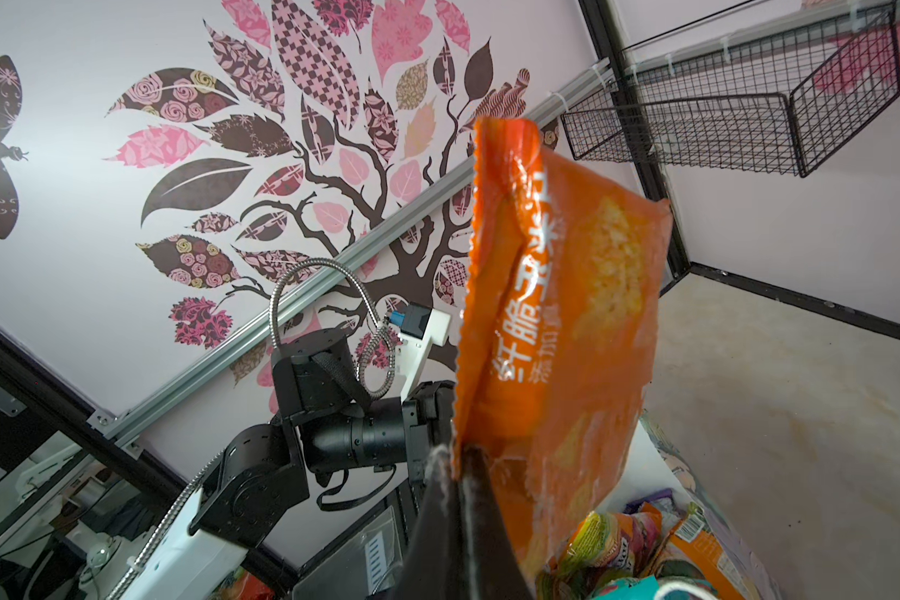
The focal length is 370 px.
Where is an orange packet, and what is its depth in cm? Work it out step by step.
Position in the image: (569, 249)
Edge pixels: (542, 564), (575, 163)
Span in pixels = √((575 - 542)² + (564 - 163)²) = 402 px
Real span ≈ 10.2 cm
Distance = focal length × real span / span in pixels = 370 × 10.2 / 402 = 9.4 cm
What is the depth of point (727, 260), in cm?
73.6
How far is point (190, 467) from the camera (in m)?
0.619
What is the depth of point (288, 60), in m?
0.539
